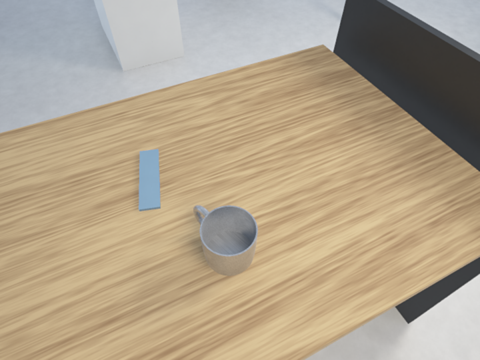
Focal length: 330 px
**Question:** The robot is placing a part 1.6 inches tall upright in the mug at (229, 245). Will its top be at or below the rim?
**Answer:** Yes

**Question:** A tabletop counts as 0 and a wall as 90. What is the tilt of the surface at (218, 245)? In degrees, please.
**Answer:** 0 deg

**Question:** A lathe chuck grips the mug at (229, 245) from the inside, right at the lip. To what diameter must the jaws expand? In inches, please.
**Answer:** 2.8 inches

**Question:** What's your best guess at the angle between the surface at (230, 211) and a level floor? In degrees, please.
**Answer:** 90 deg

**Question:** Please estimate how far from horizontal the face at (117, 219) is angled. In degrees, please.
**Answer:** 0 deg

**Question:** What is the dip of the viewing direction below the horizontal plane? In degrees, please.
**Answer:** 51 deg

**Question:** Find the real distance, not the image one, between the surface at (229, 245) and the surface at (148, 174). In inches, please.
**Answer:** 7.5 inches

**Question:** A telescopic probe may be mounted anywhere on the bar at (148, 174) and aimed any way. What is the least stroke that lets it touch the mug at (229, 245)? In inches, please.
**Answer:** 2.7 inches

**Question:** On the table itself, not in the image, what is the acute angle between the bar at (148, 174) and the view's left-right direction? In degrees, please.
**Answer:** 80 deg

